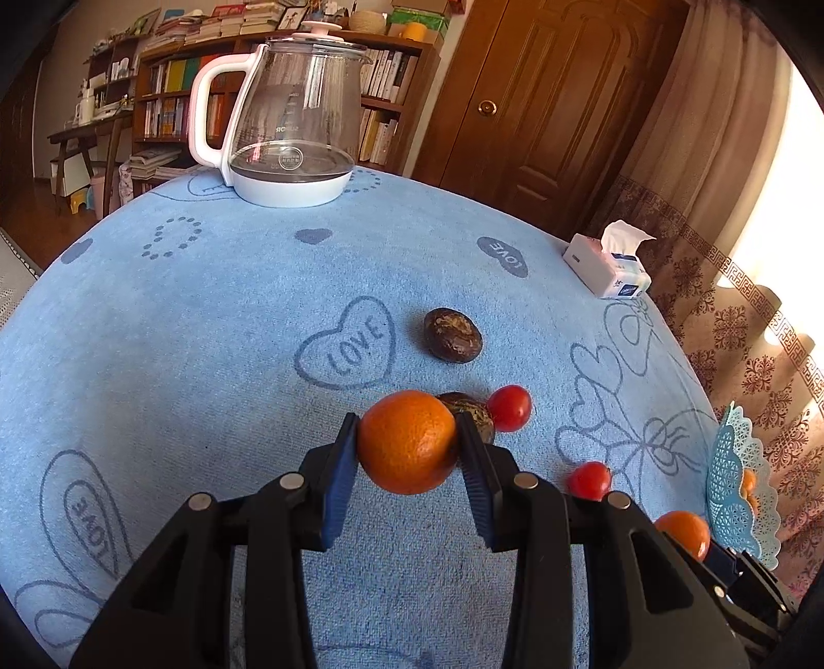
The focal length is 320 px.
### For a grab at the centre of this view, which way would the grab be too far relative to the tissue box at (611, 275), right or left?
Left.

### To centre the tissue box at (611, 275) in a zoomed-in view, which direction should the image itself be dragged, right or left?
Left.

